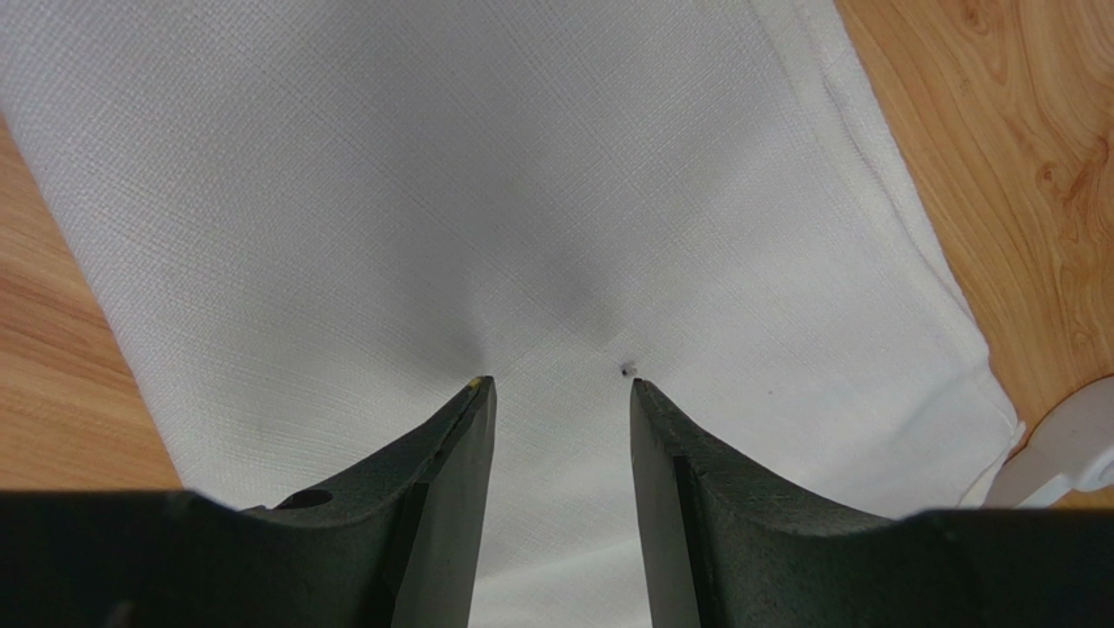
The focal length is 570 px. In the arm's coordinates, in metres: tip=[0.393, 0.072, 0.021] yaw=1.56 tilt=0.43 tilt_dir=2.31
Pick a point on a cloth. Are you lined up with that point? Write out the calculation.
Cloth: at (400, 196)
Going straight down, the gripper lands at: (547, 358)
Offset right in the image ≈ -0.033 m
Offset up in the image ≈ 0.052 m
Image right, in the arm's axes = (cos(yaw), sin(yaw)) = (cos(1.56), sin(1.56)) = (0.011, 1.000)
Image up, in the arm's axes = (-sin(yaw), cos(yaw)) = (-1.000, 0.011)
Move = offset right * image right + offset up * image up = -0.033 * (0.011, 1.000) + 0.052 * (-1.000, 0.011) = (-0.052, -0.032) m
Goal = tip + move = (0.393, 0.072) + (-0.052, -0.032) = (0.341, 0.040) m
Length of the move = sqrt((-0.052)^2 + (-0.032)^2) = 0.061 m
Lined up (within 0.02 m)? 0.061 >= 0.02, so no
